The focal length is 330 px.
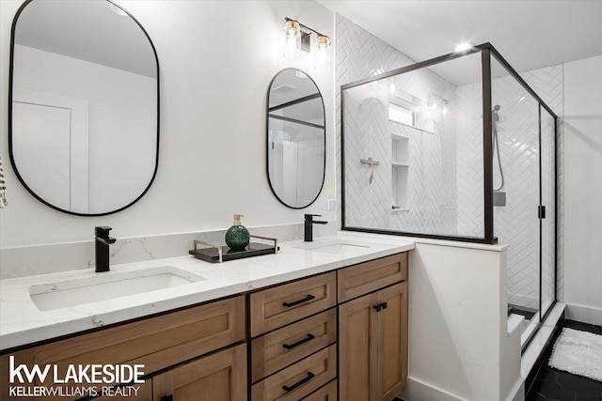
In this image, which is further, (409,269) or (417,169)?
(417,169)

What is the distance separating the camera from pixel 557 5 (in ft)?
7.65

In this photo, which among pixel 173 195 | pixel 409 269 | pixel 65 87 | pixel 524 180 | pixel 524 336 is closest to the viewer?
pixel 65 87

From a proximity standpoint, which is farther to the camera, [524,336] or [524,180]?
[524,180]

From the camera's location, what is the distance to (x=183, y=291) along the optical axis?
99cm

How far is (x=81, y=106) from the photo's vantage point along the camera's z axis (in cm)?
132

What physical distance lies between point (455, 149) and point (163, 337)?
274 cm

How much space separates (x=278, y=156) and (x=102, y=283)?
1.17m

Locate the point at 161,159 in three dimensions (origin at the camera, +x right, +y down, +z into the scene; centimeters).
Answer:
(-65, -19, 155)

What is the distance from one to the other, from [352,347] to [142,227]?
111 cm

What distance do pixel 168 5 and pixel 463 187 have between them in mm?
2210

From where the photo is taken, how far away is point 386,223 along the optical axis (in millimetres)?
2584

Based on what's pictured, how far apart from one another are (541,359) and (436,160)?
172 cm

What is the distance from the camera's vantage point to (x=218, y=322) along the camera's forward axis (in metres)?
1.05

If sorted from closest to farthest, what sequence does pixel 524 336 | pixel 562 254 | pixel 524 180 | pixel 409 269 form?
pixel 409 269
pixel 524 336
pixel 524 180
pixel 562 254

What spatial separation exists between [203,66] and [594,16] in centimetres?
290

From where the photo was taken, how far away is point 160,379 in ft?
2.98

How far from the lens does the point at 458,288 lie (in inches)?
70.3

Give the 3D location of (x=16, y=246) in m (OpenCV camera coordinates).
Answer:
(-1.01, 0.16, 1.18)

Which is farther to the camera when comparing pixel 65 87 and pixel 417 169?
pixel 417 169

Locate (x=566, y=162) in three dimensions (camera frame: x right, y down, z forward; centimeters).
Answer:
(265, -37, 331)

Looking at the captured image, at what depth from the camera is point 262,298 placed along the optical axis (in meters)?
1.17

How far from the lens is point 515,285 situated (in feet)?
9.08
